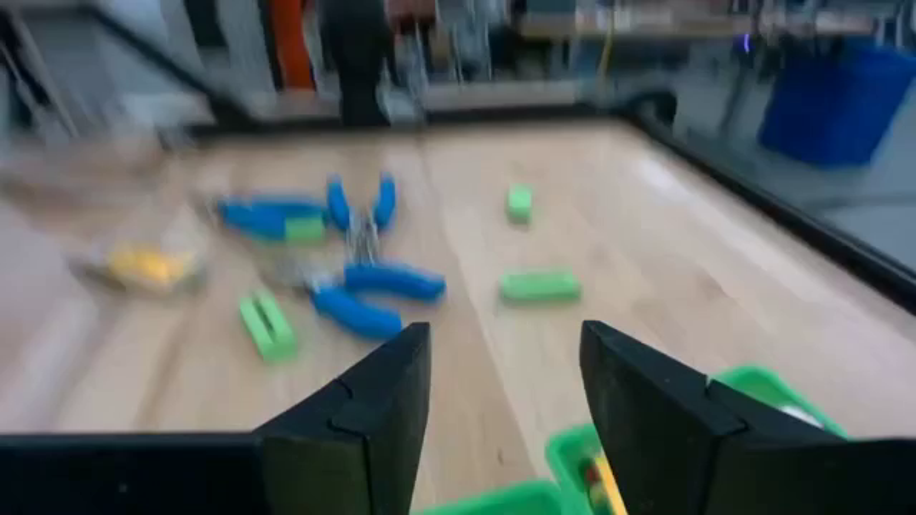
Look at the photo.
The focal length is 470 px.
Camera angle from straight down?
56°.
